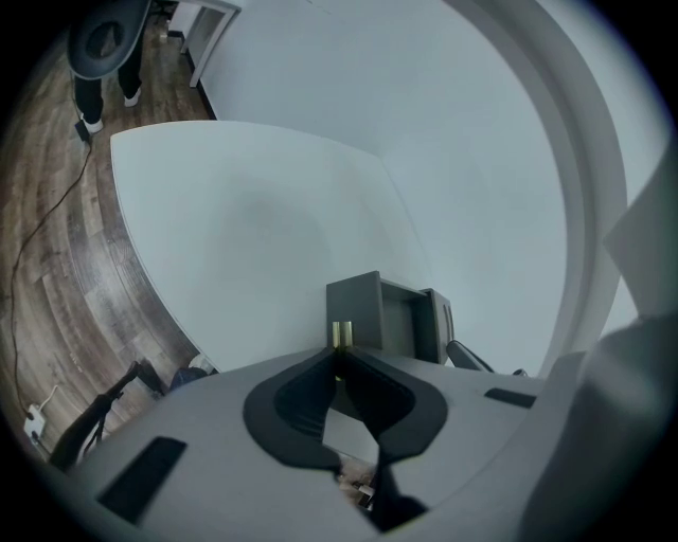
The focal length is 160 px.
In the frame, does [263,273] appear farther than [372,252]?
No

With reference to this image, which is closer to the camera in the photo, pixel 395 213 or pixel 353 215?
pixel 353 215

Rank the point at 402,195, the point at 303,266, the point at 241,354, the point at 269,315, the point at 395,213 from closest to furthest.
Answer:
the point at 241,354 → the point at 269,315 → the point at 303,266 → the point at 395,213 → the point at 402,195

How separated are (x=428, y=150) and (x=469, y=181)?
0.159m

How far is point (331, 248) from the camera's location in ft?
0.639

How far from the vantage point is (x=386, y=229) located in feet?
1.101

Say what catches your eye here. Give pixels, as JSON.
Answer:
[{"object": "drawer", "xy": [366, 308]}]

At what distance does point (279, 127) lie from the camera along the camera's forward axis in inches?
6.78

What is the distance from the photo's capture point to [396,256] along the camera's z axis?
0.343 metres

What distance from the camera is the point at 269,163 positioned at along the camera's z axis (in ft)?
0.503

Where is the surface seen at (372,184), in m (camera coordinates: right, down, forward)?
(0.079, -0.202, 0.348)

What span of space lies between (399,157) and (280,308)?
0.563 m

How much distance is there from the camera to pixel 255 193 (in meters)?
0.135

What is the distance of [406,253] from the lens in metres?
0.395

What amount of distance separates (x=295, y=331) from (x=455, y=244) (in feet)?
1.918

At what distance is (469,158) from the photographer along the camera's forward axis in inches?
13.34

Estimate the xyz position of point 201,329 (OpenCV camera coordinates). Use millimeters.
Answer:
(-91, 40, 84)

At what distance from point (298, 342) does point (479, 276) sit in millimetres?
663
